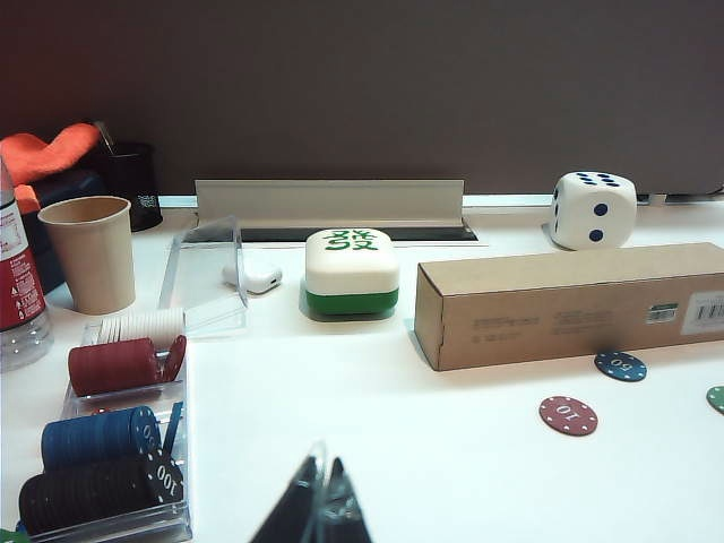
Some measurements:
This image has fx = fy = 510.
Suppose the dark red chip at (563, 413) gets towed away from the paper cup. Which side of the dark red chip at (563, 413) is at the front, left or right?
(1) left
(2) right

2

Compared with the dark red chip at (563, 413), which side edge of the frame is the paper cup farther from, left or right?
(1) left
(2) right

2

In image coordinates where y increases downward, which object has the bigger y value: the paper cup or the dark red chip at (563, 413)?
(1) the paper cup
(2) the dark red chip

2

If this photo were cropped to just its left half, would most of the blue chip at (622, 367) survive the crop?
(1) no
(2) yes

1

